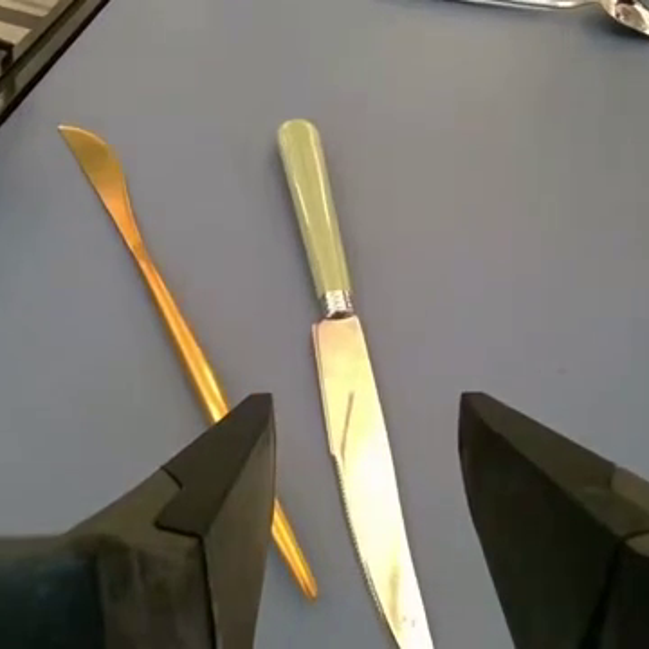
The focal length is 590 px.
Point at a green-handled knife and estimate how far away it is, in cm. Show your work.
Position in the image: (352, 411)
Edges: (321, 392), (374, 380)
Size in pixels = sqrt((374 - 321)^2 + (392 - 380)^2) = 54 px
True size ≈ 1.9 cm
Distance = focal length * true size / size in pixels = 590 * 1.9 / 54 = 20.8 cm
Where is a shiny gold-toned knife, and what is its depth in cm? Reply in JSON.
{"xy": [100, 163], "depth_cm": 25.5}
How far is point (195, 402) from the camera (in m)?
0.199
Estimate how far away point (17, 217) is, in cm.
23.4
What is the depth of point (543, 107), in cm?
32.0
